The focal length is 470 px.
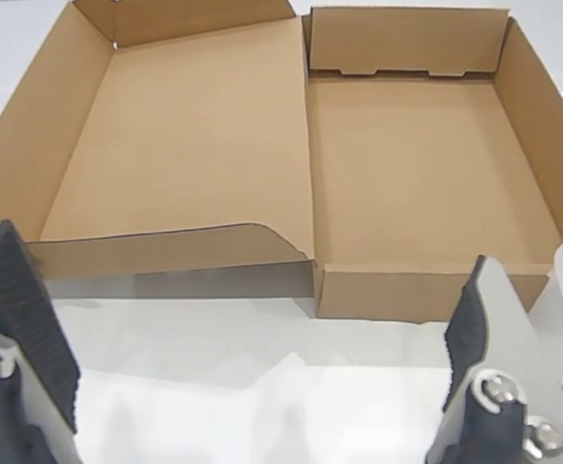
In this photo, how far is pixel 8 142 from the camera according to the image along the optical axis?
333mm

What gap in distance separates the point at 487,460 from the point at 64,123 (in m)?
0.404

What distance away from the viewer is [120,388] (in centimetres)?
29.8

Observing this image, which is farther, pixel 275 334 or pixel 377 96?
pixel 377 96

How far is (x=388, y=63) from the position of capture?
1.661 feet

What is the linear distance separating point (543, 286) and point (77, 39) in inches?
17.31

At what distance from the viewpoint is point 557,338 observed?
26.8 cm

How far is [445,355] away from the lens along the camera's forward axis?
1.076 ft

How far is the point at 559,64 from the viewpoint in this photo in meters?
1.503

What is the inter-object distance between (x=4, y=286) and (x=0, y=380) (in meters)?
0.022

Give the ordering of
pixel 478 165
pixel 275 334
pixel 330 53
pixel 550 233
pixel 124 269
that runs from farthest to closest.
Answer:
pixel 330 53, pixel 478 165, pixel 550 233, pixel 275 334, pixel 124 269

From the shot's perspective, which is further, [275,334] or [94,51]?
[94,51]

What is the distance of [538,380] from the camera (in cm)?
9.2

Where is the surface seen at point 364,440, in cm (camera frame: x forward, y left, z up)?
(29.1, -5.1, -12.9)

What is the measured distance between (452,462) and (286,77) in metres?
0.378

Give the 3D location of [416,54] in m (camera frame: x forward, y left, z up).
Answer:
(0.505, -0.141, 0.186)

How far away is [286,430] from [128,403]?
4.09 inches

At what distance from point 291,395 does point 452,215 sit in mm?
207

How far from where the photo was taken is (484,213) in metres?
0.409

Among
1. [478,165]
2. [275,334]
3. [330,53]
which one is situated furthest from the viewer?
[330,53]

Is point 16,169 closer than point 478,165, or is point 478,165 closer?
point 16,169

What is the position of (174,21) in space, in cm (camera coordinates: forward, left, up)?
(46.2, 10.8, 21.4)

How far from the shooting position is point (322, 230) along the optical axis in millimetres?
389
